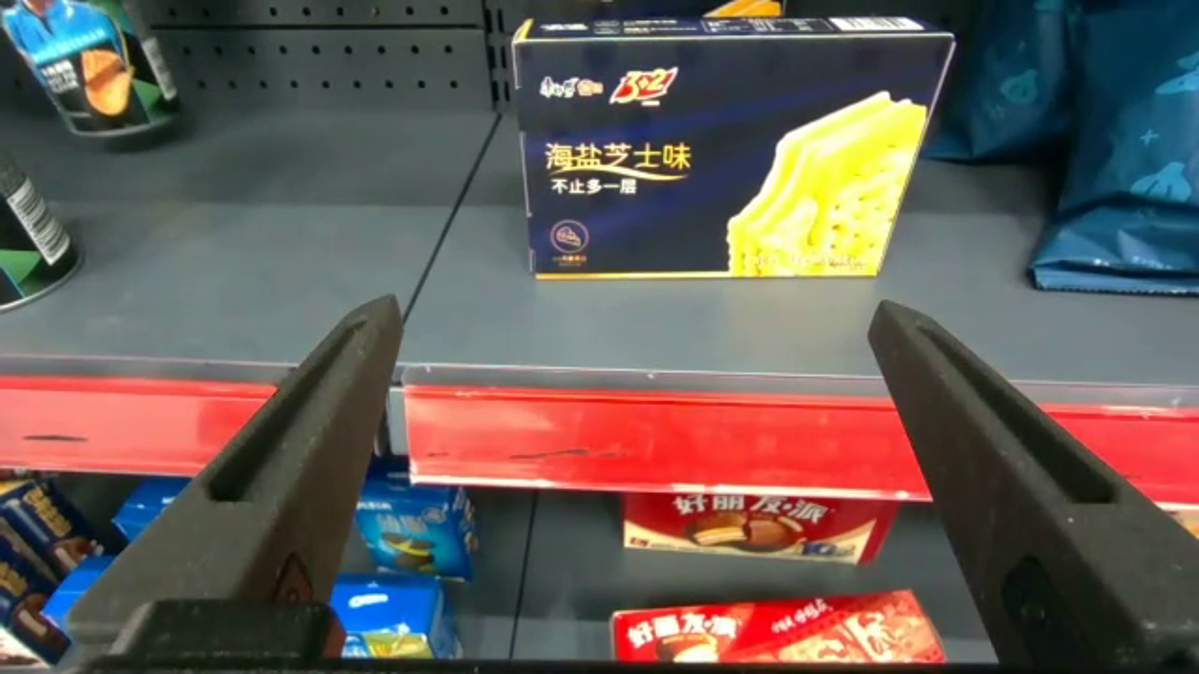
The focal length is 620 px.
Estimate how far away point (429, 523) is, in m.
0.551
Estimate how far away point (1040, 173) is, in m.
0.377
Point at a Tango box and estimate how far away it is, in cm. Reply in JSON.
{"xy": [817, 530], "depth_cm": 60.2}
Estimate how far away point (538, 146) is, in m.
0.263
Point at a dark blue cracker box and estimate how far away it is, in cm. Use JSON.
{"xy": [722, 131], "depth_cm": 26.1}
